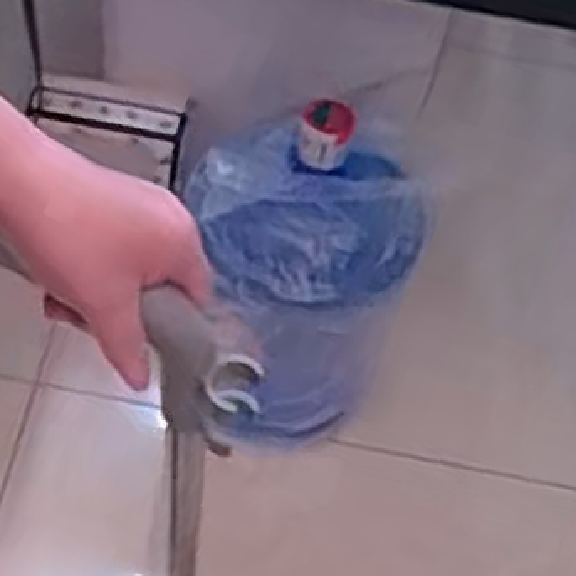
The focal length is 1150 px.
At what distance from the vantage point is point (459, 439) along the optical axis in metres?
1.711

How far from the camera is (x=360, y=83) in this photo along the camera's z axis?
5.347ft

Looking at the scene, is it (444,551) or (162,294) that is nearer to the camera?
(162,294)

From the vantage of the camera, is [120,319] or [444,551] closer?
[120,319]

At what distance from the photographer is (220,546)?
1639 mm

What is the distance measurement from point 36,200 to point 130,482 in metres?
1.235

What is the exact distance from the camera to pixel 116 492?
5.340 feet

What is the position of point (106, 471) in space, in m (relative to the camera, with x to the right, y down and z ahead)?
(-0.261, 0.263, 1.640)

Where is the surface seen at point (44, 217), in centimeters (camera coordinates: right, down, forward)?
(-9.6, -2.8, 45.1)

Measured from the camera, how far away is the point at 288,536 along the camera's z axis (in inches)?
65.07

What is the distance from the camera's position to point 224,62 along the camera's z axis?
5.087ft

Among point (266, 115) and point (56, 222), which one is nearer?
point (56, 222)

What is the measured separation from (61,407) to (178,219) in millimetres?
1229

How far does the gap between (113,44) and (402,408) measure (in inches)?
26.32

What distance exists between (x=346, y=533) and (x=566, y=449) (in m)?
0.358

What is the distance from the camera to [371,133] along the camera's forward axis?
55.49 inches

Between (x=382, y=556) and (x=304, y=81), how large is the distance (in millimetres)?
674

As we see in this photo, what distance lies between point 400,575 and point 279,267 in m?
0.565

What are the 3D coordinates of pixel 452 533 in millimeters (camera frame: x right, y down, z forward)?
(233, 349, 1650)

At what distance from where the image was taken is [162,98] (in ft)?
5.291

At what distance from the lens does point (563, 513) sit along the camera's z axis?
5.530 feet
